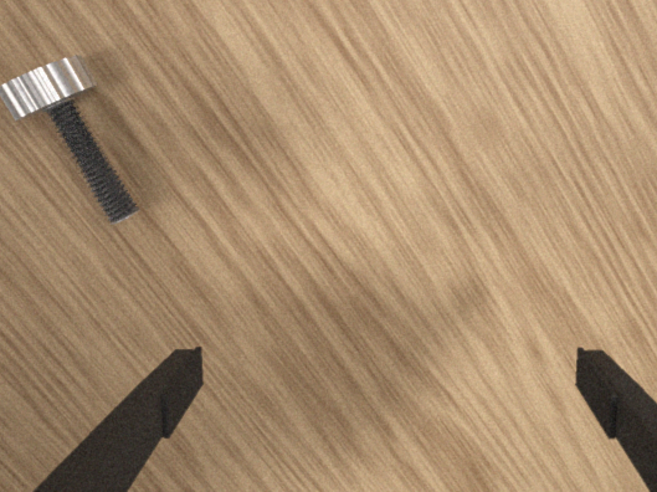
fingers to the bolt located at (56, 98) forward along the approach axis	6.4 cm
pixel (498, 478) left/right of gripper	right
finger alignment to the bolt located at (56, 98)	left 10.8 cm, then up 6.3 cm
